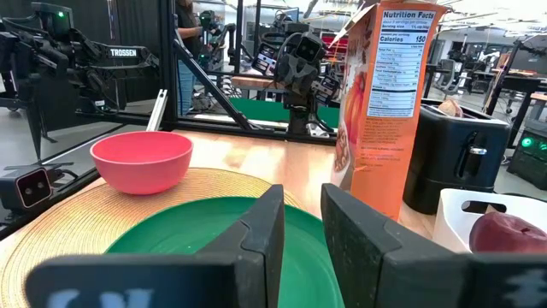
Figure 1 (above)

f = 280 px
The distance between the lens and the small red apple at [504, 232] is 29.8 cm.
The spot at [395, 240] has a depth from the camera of 6.3 cm.
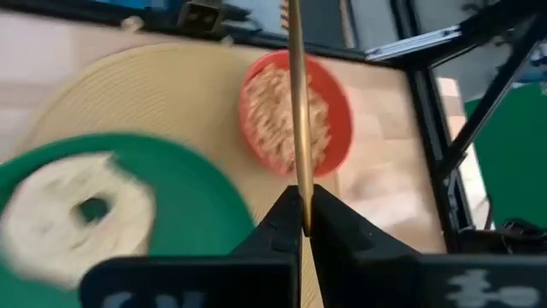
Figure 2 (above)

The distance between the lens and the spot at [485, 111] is 48.7 cm.
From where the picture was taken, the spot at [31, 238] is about 20.7 cm away.
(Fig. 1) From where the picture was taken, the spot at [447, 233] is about 33.9 cm away.
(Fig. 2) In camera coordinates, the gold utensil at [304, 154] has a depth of 10.1 cm.
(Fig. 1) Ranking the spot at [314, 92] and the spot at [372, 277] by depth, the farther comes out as the spot at [314, 92].
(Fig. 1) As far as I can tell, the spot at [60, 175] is 45.9 cm from the camera.
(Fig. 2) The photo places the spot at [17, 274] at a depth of 21.5 cm.
